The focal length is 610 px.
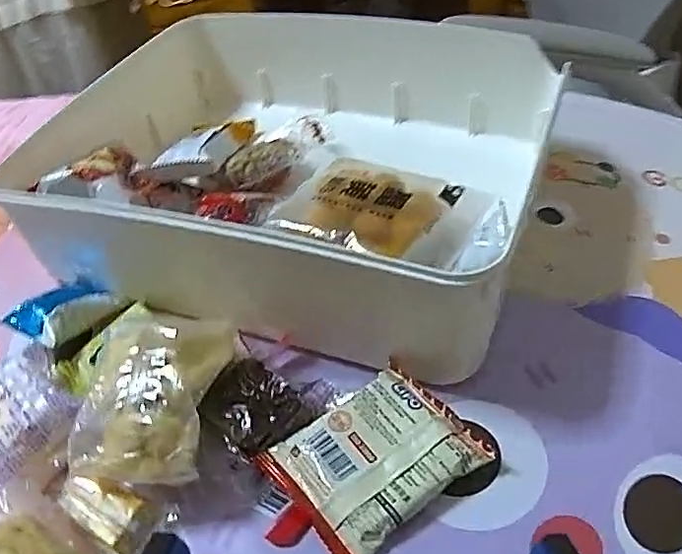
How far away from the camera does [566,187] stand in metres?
0.400

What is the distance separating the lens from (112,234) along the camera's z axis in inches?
11.92

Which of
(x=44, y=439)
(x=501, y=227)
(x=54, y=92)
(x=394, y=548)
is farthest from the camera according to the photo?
(x=54, y=92)

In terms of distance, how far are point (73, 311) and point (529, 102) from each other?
33.3cm

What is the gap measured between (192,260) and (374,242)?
0.092 meters

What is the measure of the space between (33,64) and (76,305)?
1535 mm

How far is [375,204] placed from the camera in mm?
326

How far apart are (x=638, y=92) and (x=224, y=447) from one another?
593mm

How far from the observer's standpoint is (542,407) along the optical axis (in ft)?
0.916

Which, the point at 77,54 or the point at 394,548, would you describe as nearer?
the point at 394,548

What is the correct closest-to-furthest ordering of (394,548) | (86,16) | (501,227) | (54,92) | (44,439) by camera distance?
(394,548) → (44,439) → (501,227) → (86,16) → (54,92)

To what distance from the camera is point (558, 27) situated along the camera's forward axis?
0.568m

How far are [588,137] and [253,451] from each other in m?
0.354

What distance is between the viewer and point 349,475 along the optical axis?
24.9cm

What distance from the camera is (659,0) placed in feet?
1.980

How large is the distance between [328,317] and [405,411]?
0.056 m

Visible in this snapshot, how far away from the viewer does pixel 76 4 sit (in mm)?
1347

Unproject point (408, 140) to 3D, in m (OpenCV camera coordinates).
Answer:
(0.050, -0.104, 0.449)

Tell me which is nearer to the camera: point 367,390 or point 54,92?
point 367,390

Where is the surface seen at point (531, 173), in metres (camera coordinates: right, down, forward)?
(0.086, -0.050, 0.265)

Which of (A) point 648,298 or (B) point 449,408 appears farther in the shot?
(A) point 648,298

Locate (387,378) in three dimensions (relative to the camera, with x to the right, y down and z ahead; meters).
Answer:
(0.022, 0.047, 0.279)

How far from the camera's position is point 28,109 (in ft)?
2.938
